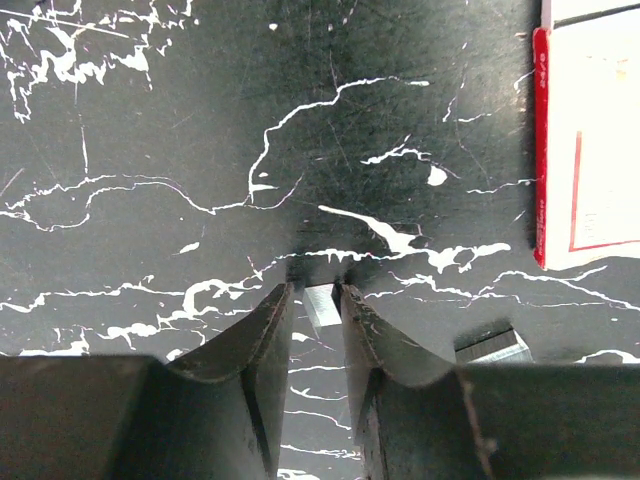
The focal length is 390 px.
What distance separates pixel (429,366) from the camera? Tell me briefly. 2.9 in or so.
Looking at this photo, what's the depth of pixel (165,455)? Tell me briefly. Somewhere near 1.6 in.
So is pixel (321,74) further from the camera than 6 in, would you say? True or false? False
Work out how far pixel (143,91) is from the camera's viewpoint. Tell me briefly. About 4.8 in.
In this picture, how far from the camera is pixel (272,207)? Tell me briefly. Maybe 5.4 in.
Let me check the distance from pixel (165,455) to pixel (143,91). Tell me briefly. Around 4.5 in.
